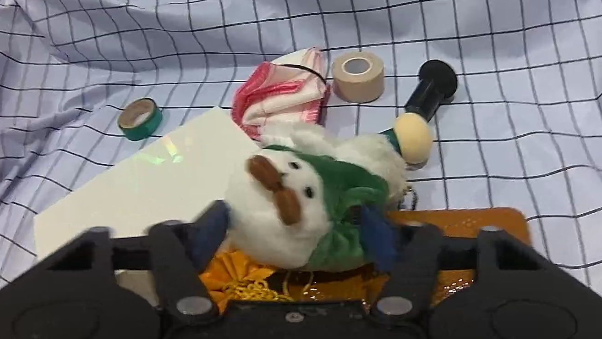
### Towing the yellow embroidered pouch and the black-handled puff away from the lens together, is the yellow embroidered pouch the trailing one?
yes

### An arrow in the image starts at the yellow embroidered pouch and ends at the black-handled puff. Ignoring vertical movement, which way does it point, left or right?
right

### True or false: from the camera, it is false that the yellow embroidered pouch is right of the orange notebook?
true

### Suppose the image were accidentally flipped horizontally. Would the black-handled puff then show up to the left or right of the white plush toy?
left

### If the image were rotated by 180 degrees, would the orange notebook lie to the left or right of the white plush toy?
left

### If someone viewed this photo upside down, would the white plush toy look lower than the yellow embroidered pouch to them?
yes

